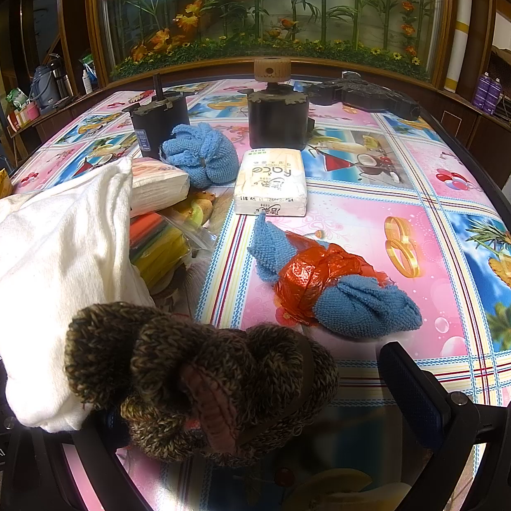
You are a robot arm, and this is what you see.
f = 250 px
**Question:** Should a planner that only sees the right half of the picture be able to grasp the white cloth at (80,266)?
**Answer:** no

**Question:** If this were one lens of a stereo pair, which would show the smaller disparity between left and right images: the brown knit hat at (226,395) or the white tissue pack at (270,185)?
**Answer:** the white tissue pack

